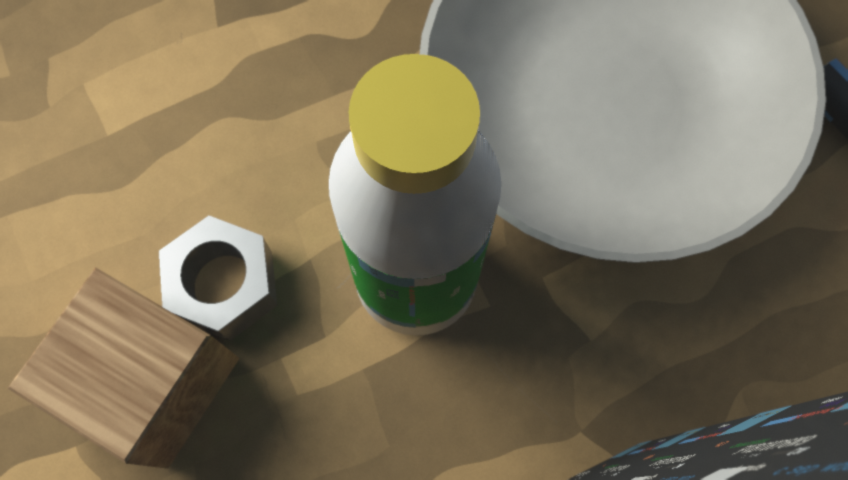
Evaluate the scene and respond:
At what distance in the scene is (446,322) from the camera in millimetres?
304

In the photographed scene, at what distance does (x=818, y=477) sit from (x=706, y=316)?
235 millimetres

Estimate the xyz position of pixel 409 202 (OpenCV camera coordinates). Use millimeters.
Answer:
(-4, -9, 200)

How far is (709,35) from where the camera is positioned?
0.34 m

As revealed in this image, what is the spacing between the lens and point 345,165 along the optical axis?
0.21m

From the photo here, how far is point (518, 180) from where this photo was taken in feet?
1.06

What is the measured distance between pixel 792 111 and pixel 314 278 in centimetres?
19.7

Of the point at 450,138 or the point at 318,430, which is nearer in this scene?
the point at 450,138

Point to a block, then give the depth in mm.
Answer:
(125, 372), 262 mm

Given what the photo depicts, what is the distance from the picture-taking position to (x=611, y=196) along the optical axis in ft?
1.07

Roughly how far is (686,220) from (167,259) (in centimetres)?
19.6

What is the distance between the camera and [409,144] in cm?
18.3

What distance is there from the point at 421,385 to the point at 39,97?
0.662 feet

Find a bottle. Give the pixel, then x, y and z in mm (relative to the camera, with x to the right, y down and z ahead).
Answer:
(415, 193), at (-2, -11, 193)

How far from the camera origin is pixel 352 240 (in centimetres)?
22.2

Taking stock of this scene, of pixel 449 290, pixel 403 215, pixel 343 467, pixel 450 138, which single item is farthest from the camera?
pixel 343 467

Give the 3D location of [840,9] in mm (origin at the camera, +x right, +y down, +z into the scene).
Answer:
(184, -102, 359)

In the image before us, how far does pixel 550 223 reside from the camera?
306 millimetres
